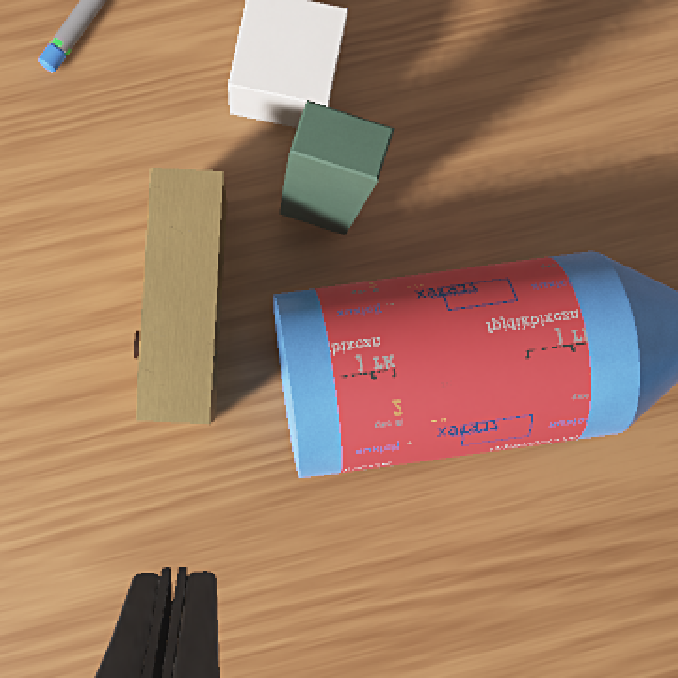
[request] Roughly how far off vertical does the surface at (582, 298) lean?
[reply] 62°
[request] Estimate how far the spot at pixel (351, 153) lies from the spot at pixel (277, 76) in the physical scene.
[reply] 8.3 centimeters
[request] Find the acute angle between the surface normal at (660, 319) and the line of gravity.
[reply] 34°
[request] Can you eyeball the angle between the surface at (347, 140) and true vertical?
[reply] 90°
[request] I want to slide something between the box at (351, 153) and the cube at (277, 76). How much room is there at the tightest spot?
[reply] 2.0 centimeters
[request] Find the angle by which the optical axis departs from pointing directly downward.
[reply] 6°
